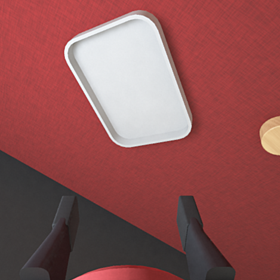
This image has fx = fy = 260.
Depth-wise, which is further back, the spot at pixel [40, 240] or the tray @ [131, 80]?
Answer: spot at pixel [40, 240]
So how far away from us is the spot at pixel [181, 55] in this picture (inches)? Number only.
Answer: 13.8
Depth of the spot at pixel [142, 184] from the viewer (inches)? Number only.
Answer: 21.4
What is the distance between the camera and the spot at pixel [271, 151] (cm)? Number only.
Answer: 39.1
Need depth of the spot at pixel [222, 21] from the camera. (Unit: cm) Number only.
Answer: 31.2
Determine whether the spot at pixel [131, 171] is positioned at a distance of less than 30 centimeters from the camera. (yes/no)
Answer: No.
